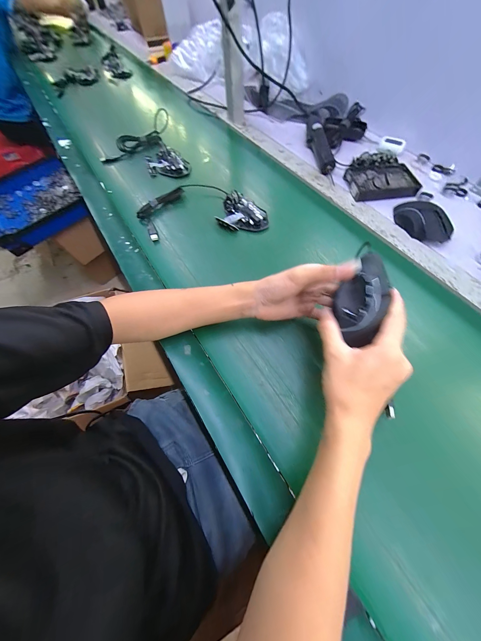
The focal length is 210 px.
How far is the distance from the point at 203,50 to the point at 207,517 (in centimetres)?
128.5

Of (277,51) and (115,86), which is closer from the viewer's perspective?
(277,51)

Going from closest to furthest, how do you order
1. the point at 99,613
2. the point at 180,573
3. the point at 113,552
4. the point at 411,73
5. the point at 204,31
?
the point at 99,613 → the point at 113,552 → the point at 180,573 → the point at 411,73 → the point at 204,31

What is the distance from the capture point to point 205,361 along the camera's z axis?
1.039 feet

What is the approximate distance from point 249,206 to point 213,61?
71.1 centimetres

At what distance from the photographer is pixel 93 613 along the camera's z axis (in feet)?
0.578

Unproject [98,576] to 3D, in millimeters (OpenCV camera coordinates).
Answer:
(-131, 236, 194)

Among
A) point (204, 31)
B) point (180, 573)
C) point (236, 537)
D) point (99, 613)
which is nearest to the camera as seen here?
point (99, 613)

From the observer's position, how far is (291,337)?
33.5 centimetres

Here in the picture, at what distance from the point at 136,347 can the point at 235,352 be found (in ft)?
1.626

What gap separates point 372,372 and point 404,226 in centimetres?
38.7

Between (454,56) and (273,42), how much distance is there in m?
0.481

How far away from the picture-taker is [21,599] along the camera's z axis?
0.150 metres

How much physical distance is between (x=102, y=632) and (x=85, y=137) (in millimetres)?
1209

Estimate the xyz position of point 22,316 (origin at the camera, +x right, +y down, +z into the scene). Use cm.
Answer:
(-21.8, -0.4, 21.1)

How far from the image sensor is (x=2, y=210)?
3.059 ft

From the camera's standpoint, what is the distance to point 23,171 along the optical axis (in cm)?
101.9

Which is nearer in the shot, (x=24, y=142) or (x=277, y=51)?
(x=277, y=51)

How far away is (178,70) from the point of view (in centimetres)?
76.8

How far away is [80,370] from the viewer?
0.916 feet

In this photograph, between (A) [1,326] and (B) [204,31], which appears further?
(B) [204,31]

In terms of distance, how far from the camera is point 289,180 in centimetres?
51.5

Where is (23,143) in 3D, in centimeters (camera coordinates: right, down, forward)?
(-108.6, -88.7, 105.7)
